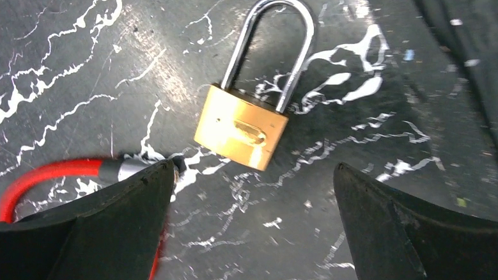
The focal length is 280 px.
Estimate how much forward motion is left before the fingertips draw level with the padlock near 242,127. 4.2 cm.
